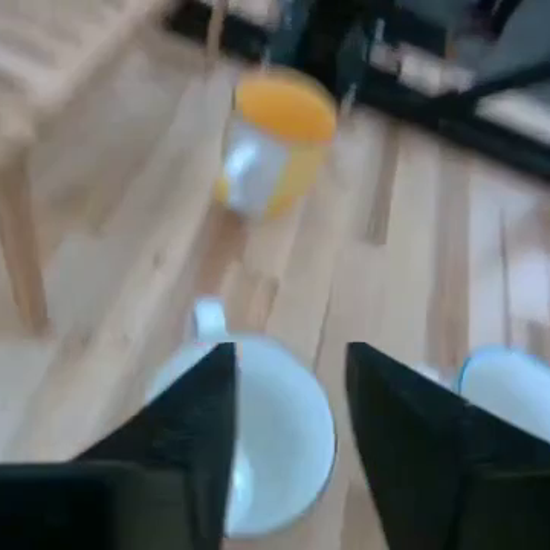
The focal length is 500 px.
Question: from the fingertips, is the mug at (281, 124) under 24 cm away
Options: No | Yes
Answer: No

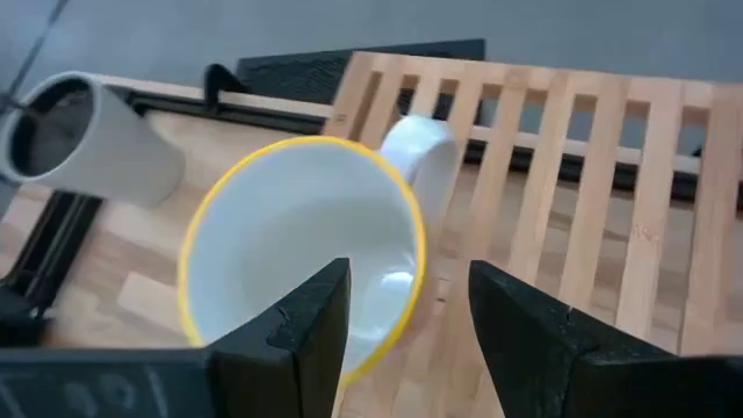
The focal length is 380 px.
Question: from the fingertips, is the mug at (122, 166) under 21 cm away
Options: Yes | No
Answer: No

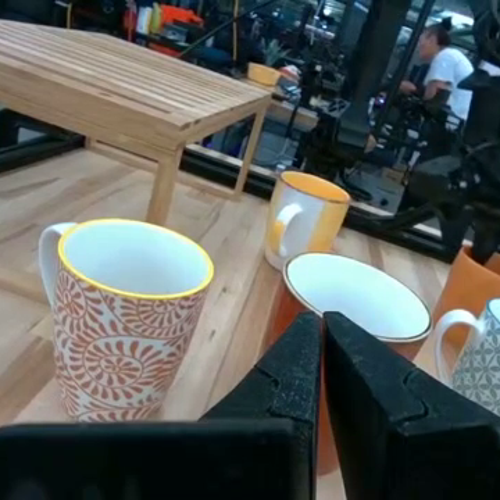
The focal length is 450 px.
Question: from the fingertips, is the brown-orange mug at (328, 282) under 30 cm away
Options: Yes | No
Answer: Yes

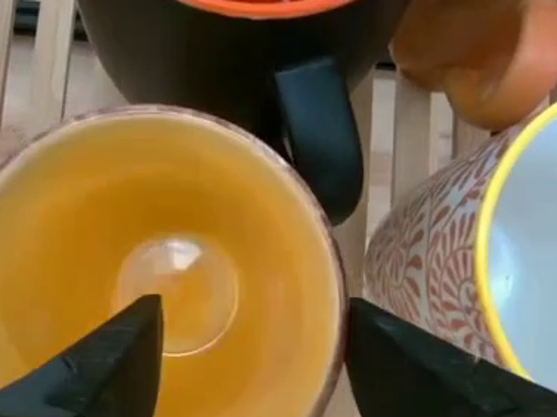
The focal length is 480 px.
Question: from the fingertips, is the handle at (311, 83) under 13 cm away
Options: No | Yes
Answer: Yes

